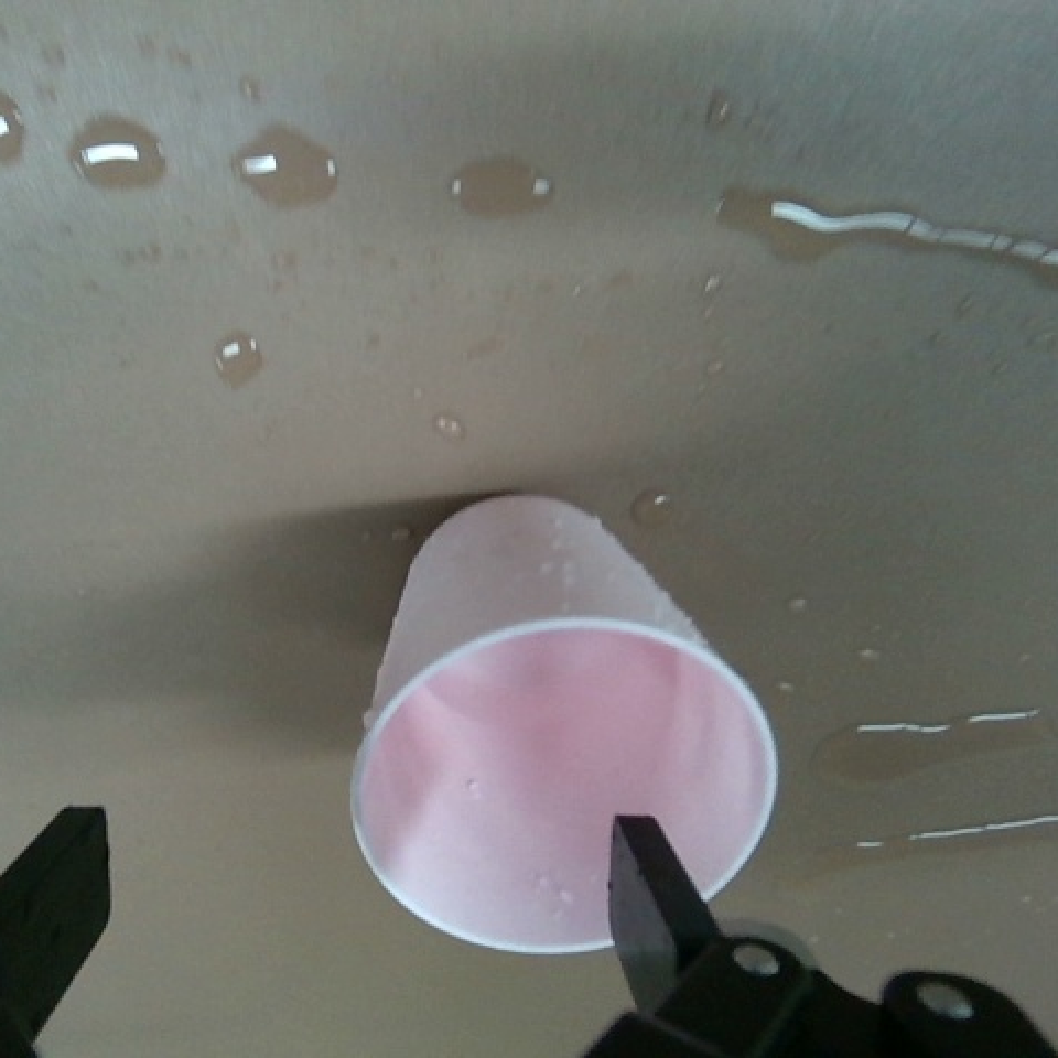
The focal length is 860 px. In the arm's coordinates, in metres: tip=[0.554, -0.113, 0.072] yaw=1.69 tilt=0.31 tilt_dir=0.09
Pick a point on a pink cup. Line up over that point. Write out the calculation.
Pink cup: pixel (563, 750)
Where the gripper would land: (378, 650)
Offset right in the picture ≈ 0.046 m
Offset up in the picture ≈ -0.010 m
Picture right, in the arm's axes = (cos(yaw), sin(yaw)) = (cos(1.69), sin(1.69)) = (-0.119, 0.993)
Picture up, in the arm's axes = (-sin(yaw), cos(yaw)) = (-0.993, -0.119)
Move = offset right · picture right + offset up · picture up = 0.046 · (-0.119, 0.993) + (-0.010) · (-0.993, -0.119) = (0.004, 0.047) m
Target = tip + move = (0.554, -0.113) + (0.004, 0.047) = (0.558, -0.066) m
Length of the move = √(0.004² + 0.047²) = 0.047 m
Already lined up (within 0.02 m)? 0.047 ≥ 0.02, so no
